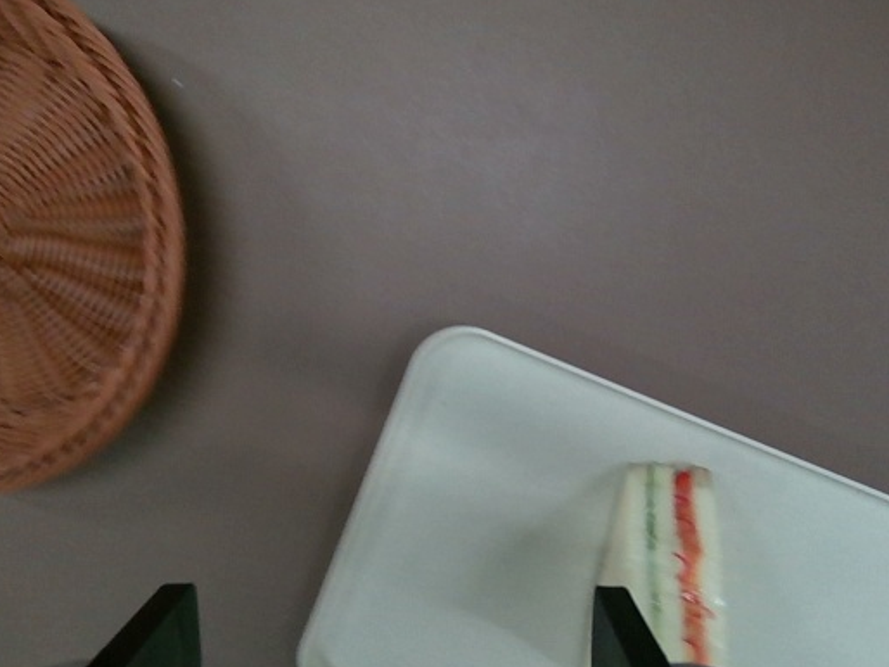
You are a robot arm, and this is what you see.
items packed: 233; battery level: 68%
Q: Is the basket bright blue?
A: No, the basket is orange-brown.
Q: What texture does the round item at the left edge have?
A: It has a woven, wicker-like texture with a braided rim.
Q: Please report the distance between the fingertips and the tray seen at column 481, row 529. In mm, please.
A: My estimate: 256mm.
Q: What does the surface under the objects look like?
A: It is a plain, smooth, greyish-brown surface.
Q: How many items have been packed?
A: 233 items
